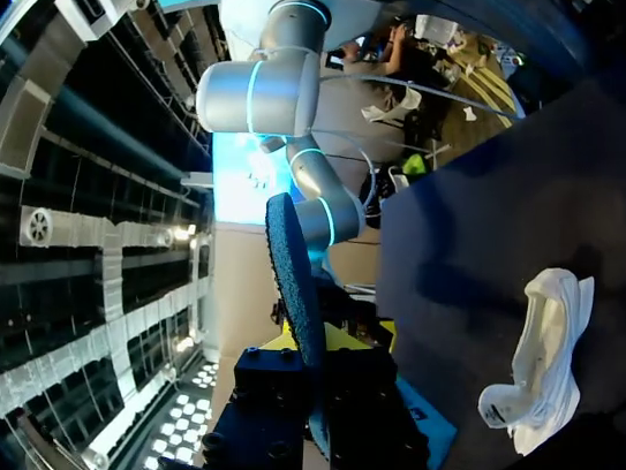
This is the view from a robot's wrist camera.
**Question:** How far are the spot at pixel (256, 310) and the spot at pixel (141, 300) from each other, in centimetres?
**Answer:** about 393.8 cm

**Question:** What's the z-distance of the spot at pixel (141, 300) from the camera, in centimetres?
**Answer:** about 439.6 cm

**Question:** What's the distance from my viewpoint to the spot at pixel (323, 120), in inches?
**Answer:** about 81.5 in

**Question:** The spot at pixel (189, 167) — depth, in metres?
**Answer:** about 5.939 m

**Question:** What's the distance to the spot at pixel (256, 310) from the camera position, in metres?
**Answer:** about 2.396 m

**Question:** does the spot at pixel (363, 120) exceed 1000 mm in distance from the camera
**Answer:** yes

